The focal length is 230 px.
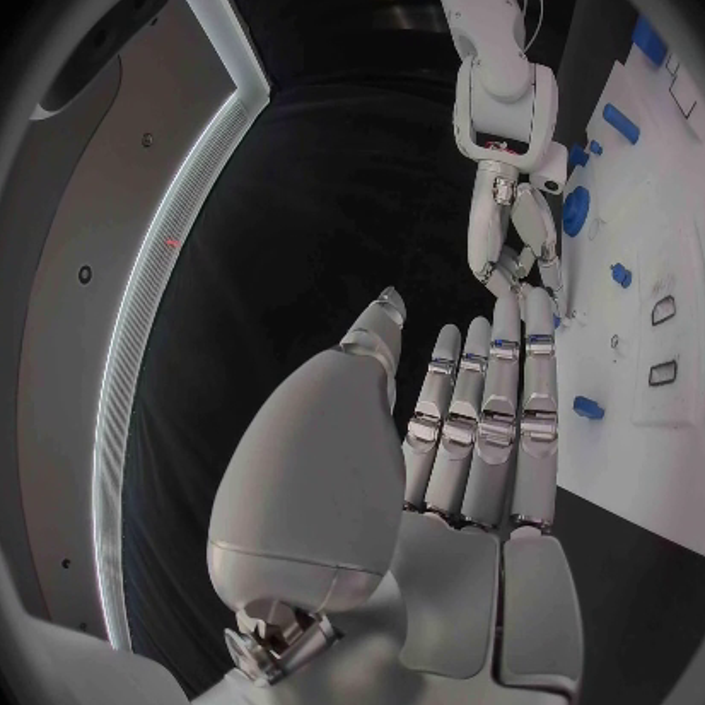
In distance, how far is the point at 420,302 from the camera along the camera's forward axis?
63.5 centimetres

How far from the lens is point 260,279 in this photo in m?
0.833

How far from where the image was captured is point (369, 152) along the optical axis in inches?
31.46

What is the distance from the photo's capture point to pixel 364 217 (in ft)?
2.440

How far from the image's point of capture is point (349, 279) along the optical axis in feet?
2.360

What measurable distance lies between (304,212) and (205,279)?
0.522m

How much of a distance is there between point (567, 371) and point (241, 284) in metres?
0.990

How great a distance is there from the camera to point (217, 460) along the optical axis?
75.1 centimetres

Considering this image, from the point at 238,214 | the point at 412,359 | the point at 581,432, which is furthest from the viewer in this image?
the point at 238,214

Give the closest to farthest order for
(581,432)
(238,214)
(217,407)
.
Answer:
1. (581,432)
2. (217,407)
3. (238,214)

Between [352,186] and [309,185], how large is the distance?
19.4cm

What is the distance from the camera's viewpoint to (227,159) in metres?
1.105

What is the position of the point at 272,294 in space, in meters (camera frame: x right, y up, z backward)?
(-0.290, 0.169, -0.802)

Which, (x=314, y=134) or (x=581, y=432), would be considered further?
(x=314, y=134)

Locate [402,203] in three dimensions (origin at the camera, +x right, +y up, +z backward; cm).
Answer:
(15.8, 40.5, -71.2)

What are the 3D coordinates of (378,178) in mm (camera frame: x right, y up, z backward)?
(83, 515, -761)

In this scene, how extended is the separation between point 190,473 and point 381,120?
56.62 inches

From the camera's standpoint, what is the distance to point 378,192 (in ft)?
2.456

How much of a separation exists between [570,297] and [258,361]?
2.722 feet

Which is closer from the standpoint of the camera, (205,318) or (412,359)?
(412,359)

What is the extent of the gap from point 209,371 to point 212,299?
25.0cm

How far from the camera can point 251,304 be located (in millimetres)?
823

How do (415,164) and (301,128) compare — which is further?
(301,128)
